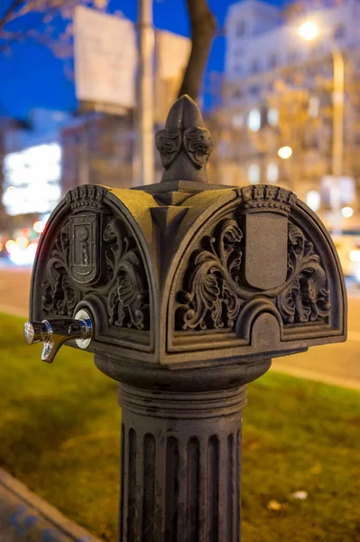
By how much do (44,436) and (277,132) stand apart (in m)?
27.6

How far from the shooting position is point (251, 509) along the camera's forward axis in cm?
322

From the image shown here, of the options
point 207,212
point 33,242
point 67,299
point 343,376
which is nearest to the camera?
point 207,212

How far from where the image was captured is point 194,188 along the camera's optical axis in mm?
1919

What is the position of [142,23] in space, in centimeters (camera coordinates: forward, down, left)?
(545, -237, 36)

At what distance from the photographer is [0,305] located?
12.8 metres

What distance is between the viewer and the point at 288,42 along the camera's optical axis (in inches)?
1592

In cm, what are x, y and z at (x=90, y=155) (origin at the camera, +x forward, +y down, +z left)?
(3875, -786, 610)

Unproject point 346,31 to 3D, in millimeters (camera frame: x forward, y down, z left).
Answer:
(36281, -15325, -10679)

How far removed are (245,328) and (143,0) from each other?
4804mm

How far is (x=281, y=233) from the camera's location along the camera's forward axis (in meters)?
1.83

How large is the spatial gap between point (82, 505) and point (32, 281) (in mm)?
1701

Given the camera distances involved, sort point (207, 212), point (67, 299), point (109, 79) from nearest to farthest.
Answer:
point (207, 212) → point (67, 299) → point (109, 79)

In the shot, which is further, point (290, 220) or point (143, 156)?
point (143, 156)

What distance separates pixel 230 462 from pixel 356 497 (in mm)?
1761

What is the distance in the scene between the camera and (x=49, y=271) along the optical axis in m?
2.10

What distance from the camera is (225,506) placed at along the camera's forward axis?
1.93m

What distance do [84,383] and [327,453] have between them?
8.88ft

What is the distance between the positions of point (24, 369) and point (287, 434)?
3365mm

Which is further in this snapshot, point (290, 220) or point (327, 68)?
point (327, 68)

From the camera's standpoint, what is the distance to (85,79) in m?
5.32

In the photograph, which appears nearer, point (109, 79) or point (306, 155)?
point (109, 79)

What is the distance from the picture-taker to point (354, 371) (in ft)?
22.1
